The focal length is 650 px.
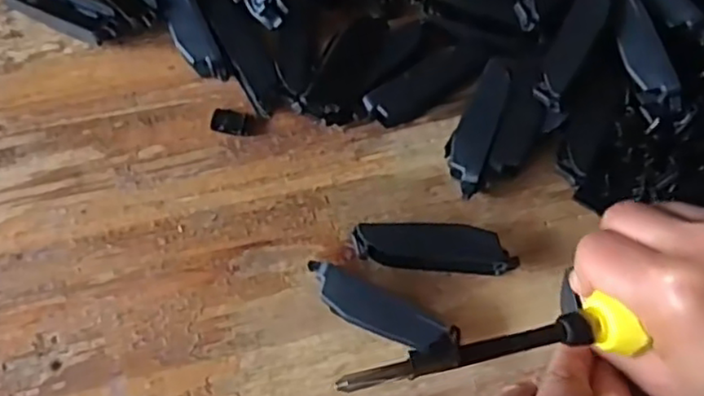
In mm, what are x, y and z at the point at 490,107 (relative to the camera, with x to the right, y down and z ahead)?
(69, -45, 321)

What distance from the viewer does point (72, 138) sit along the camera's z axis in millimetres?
330

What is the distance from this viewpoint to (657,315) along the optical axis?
8.49 inches

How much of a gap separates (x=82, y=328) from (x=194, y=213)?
0.07 m

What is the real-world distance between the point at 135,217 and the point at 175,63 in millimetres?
89

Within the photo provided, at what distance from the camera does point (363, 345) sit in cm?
29.6

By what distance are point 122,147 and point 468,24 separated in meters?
0.19

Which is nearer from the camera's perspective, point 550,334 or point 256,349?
point 550,334

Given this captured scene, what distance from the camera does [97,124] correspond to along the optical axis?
0.33m

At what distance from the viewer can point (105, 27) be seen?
333mm

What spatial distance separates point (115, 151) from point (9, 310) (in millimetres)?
89

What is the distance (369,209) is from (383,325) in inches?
2.40

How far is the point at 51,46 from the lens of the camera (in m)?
0.35

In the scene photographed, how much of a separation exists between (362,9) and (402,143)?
0.254 feet

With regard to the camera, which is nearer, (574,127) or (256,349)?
(256,349)

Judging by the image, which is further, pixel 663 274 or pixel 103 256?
pixel 103 256

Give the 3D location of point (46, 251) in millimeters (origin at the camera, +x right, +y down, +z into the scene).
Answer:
(-144, 25, 308)

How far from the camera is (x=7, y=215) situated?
31.4 centimetres

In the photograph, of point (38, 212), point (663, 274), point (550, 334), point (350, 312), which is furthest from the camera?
point (38, 212)

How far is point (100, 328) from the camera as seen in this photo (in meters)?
0.29

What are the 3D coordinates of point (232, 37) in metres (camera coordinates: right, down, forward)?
(-0.062, -0.083, 0.336)

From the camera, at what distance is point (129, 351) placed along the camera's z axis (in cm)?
29.0

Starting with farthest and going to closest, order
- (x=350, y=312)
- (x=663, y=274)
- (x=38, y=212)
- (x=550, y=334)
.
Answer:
(x=38, y=212), (x=350, y=312), (x=550, y=334), (x=663, y=274)
